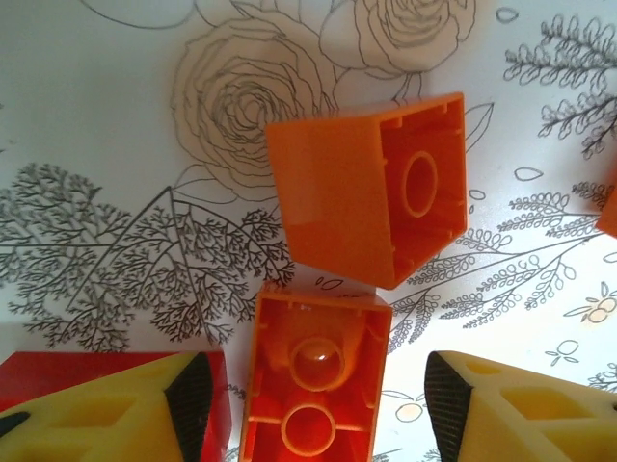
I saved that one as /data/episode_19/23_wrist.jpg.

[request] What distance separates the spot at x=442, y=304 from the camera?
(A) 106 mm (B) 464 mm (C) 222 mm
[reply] (A)
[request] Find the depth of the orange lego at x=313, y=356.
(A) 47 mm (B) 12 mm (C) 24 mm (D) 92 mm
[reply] (D)
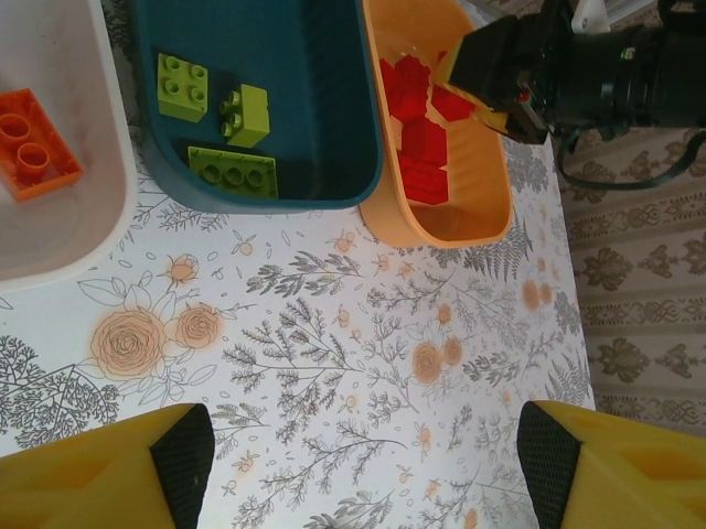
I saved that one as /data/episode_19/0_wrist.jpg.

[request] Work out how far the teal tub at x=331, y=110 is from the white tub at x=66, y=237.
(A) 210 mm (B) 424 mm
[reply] (A)
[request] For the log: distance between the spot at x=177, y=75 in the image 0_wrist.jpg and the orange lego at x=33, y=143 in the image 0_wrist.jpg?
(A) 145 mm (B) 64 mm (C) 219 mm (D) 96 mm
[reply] (D)
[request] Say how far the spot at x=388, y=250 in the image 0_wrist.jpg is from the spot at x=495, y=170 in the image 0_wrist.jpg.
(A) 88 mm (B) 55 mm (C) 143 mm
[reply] (C)
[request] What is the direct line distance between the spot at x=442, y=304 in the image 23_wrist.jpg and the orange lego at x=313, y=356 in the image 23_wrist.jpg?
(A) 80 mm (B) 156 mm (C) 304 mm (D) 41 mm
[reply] (D)
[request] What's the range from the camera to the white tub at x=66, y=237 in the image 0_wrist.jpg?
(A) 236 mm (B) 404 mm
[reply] (A)
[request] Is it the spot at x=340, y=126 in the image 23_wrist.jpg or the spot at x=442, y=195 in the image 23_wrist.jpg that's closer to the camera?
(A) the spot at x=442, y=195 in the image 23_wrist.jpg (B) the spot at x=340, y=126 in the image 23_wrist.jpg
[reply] (B)
